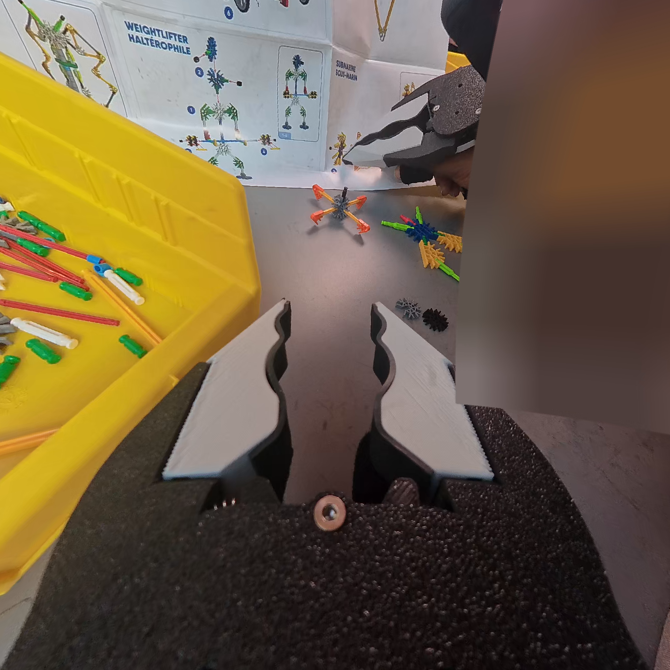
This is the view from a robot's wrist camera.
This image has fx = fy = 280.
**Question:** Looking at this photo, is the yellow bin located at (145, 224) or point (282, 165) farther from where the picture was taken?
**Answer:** Point (282, 165)

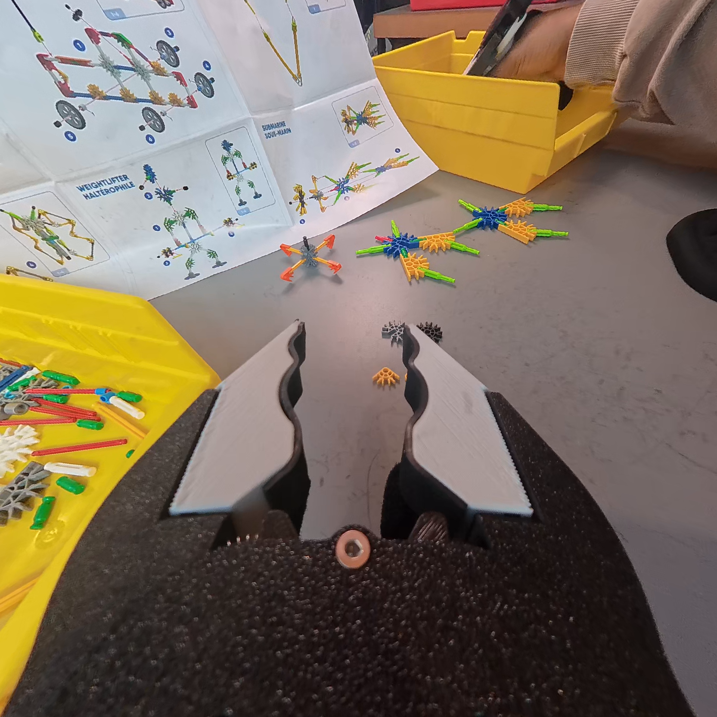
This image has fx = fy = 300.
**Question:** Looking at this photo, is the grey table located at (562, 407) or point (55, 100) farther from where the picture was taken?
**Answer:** Point (55, 100)

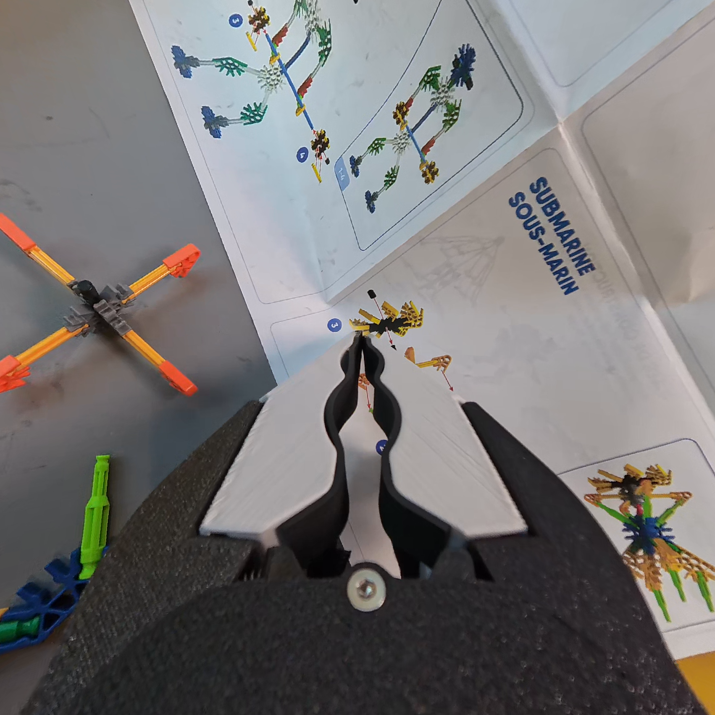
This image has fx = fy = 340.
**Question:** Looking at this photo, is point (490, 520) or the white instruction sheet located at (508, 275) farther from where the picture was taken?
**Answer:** The white instruction sheet located at (508, 275)

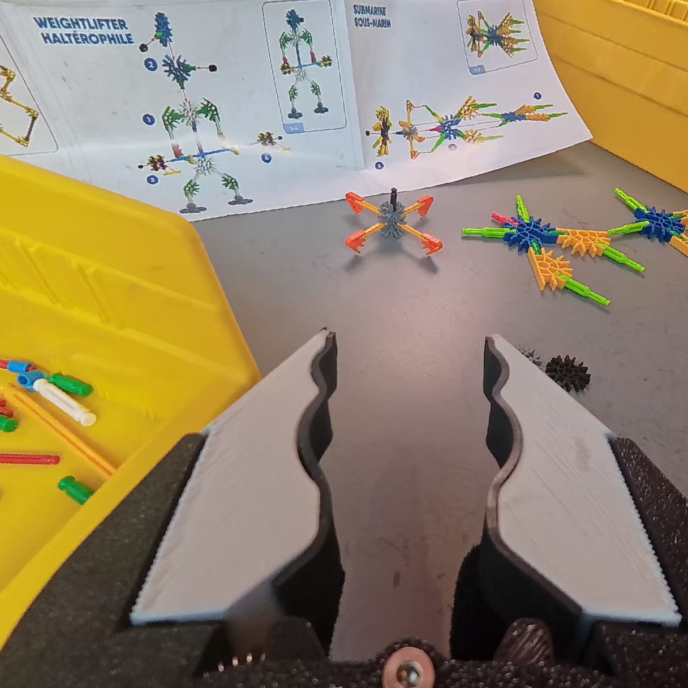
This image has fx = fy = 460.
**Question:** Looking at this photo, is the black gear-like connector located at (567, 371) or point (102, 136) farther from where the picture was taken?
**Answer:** Point (102, 136)

